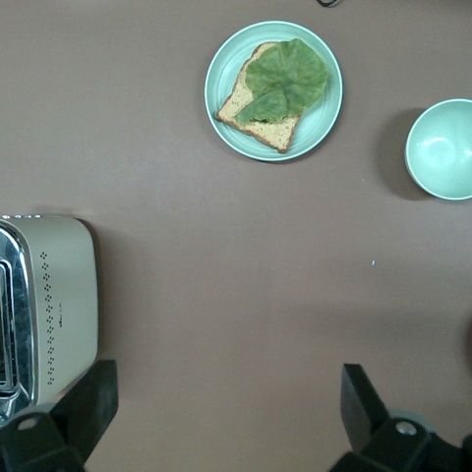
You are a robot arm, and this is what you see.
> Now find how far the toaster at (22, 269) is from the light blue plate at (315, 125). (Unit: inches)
16.9 in
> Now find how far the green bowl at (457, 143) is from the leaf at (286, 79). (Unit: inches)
10.4 in
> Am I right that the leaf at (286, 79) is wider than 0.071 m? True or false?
True
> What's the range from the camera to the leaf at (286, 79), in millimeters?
544 mm
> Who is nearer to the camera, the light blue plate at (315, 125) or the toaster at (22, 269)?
The toaster
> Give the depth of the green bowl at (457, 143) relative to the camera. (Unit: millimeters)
549 mm
